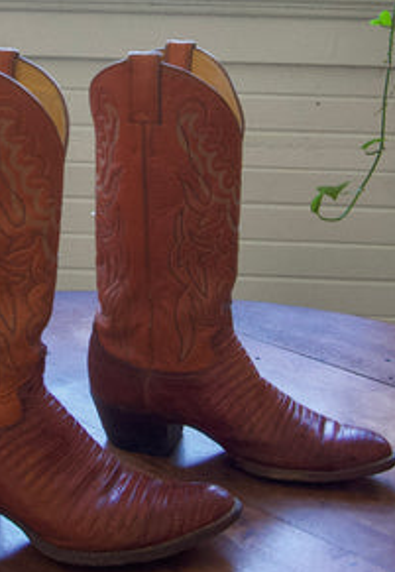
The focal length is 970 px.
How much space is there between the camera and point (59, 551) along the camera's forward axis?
0.81 metres

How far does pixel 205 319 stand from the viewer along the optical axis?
3.41 ft

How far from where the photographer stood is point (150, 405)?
104cm

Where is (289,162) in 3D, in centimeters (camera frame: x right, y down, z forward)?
(23, -31, 242)

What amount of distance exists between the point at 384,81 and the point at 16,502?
1792mm

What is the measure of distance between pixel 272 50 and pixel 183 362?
1.48 meters

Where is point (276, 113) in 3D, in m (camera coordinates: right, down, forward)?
(0.19, -0.43, 2.39)

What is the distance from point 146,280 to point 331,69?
1.49m

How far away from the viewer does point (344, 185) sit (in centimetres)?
239

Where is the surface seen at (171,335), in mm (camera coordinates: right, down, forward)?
(-28, 51, 1034)

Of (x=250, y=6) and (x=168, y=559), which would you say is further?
(x=250, y=6)

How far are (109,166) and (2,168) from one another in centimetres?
22

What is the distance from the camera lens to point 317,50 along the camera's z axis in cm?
234

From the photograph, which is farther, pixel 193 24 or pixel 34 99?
pixel 193 24

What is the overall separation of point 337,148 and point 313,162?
0.22 ft

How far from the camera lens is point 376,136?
2.41 meters

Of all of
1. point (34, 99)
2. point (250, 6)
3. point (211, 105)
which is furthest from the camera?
point (250, 6)

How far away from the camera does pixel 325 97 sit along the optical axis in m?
2.38

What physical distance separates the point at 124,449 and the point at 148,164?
12.2 inches

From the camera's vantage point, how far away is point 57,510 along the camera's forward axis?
2.69ft

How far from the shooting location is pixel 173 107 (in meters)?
0.98

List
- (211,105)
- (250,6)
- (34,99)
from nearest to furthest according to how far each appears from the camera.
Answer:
(34,99) < (211,105) < (250,6)

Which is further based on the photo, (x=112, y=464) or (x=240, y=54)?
(x=240, y=54)
